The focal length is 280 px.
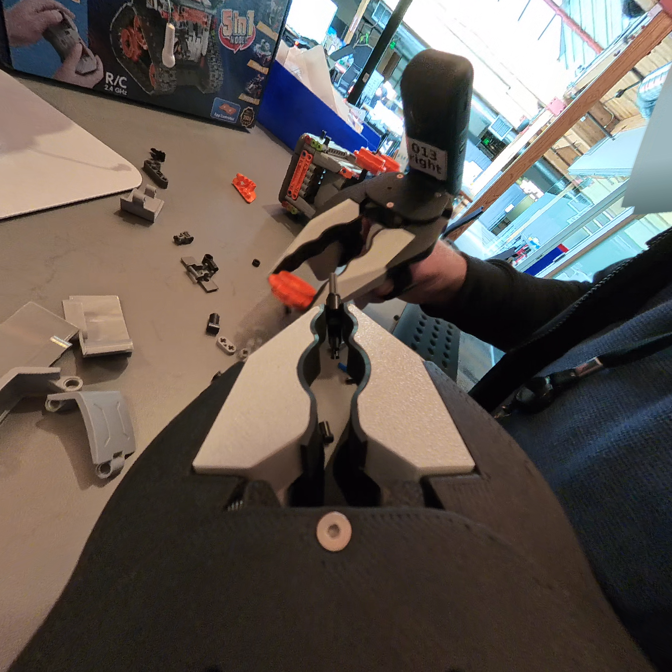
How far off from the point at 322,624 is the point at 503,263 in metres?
0.38

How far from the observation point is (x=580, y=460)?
0.585 ft

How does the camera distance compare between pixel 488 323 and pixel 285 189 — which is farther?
pixel 285 189

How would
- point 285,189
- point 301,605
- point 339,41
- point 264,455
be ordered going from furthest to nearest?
1. point 339,41
2. point 285,189
3. point 264,455
4. point 301,605

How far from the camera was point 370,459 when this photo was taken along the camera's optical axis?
2.76 inches

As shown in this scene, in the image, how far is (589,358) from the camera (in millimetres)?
228

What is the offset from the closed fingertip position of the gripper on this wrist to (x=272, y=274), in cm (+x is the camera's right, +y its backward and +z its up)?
(-4.5, -5.0, 2.8)

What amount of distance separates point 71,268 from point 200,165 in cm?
23.4

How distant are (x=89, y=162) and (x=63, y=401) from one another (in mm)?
224

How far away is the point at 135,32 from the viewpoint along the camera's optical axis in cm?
29.6

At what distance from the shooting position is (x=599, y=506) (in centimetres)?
15.7

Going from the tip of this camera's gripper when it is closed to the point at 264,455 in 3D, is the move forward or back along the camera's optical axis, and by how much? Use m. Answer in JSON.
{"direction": "back", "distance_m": 0.086}

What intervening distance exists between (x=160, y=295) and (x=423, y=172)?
0.767ft

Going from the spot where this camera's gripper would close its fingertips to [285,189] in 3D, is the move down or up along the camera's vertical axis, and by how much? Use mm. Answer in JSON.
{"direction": "up", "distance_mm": 175}

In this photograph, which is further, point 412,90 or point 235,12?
point 235,12

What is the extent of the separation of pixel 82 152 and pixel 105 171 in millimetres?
24

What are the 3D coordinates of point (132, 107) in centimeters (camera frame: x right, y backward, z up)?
(-24.2, -33.6, 27.3)

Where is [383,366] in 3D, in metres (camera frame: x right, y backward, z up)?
(0.016, -0.092, -0.010)

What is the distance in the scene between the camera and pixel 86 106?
0.940 feet

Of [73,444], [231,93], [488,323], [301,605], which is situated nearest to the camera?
[301,605]

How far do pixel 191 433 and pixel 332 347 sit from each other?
0.281 feet

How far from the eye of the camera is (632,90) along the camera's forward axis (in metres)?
4.12

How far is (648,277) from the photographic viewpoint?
237mm

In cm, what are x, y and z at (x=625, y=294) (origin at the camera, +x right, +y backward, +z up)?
(25.4, -24.7, 3.7)

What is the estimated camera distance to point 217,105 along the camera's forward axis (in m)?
0.42

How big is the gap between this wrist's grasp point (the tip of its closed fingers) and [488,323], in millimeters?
255

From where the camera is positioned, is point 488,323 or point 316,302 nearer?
point 316,302
